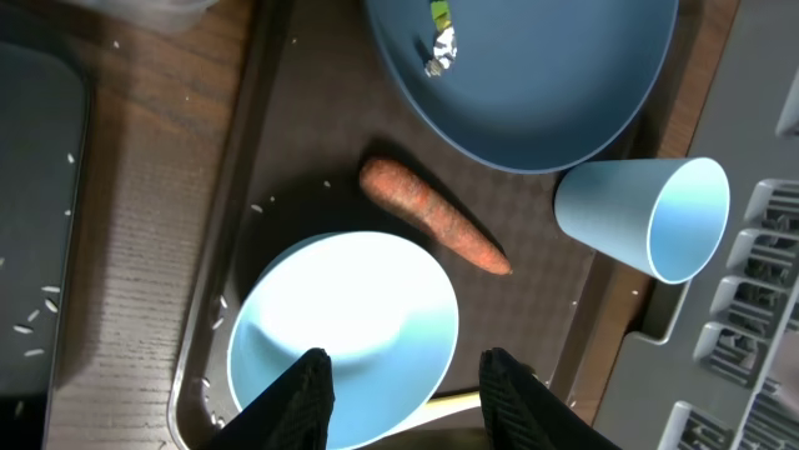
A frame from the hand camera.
After going 6 centimeters forward, am I still short of the small orange carrot at (392,186)? Answer in JSON. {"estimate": true}
what's the side-to-side gap from the fingers to the small orange carrot at (392,186)
[cm] Answer in JSON. Count left as positive. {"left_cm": 0.5}
